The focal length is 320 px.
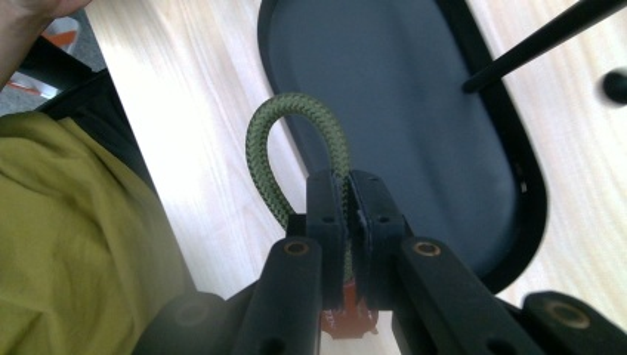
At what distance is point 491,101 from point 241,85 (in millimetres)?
202

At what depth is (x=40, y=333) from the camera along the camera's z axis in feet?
0.961

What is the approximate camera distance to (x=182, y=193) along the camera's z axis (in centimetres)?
28.4

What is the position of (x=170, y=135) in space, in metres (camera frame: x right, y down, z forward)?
(-0.126, -0.037, 0.283)

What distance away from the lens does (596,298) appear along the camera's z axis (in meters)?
0.256

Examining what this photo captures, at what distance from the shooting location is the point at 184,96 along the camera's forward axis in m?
0.281

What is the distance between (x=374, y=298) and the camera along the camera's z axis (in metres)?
0.082

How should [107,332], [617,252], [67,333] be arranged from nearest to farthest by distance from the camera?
1. [617,252]
2. [67,333]
3. [107,332]

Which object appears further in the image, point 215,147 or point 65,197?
point 65,197

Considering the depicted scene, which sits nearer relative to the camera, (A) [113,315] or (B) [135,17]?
(B) [135,17]

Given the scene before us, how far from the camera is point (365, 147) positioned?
10.47 inches

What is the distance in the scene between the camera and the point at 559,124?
0.830ft

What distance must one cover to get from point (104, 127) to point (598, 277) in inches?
19.77

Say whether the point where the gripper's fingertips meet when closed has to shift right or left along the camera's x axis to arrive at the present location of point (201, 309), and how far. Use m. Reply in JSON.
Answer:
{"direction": "left", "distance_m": 0.029}

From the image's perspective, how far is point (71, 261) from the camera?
12.45 inches

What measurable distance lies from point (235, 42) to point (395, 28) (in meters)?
0.134

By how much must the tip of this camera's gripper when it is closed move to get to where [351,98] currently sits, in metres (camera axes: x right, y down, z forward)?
(0.023, -0.072, 0.153)

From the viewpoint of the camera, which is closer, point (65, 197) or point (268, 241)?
point (268, 241)

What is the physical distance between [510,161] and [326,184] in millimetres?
217

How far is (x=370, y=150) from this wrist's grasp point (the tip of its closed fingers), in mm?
161

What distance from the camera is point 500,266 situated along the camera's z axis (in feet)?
0.830

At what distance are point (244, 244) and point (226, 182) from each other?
0.056 meters

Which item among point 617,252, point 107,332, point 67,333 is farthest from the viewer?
point 107,332

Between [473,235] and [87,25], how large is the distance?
1101 mm

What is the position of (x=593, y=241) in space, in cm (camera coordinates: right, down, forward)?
(22.4, 5.2, 25.4)

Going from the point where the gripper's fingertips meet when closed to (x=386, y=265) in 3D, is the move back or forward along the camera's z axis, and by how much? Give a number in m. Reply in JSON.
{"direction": "back", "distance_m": 0.033}

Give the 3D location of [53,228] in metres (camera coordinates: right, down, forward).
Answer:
(-0.257, 0.051, 0.317)
